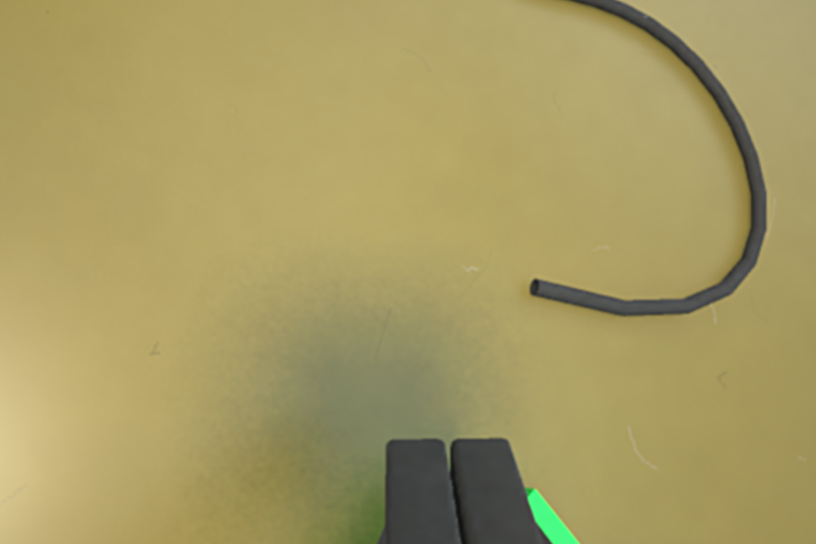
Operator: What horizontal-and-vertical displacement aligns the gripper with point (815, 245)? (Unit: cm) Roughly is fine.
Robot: right by 16 centimeters / up by 1 centimeter
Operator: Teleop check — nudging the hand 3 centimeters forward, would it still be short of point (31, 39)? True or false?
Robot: true
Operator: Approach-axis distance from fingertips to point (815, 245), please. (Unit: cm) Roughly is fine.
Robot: 14 centimeters
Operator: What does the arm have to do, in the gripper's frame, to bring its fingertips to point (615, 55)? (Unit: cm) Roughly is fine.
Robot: right by 8 centimeters / up by 8 centimeters / forward by 14 centimeters
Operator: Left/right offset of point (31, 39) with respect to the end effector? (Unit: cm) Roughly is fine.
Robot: left by 10 centimeters
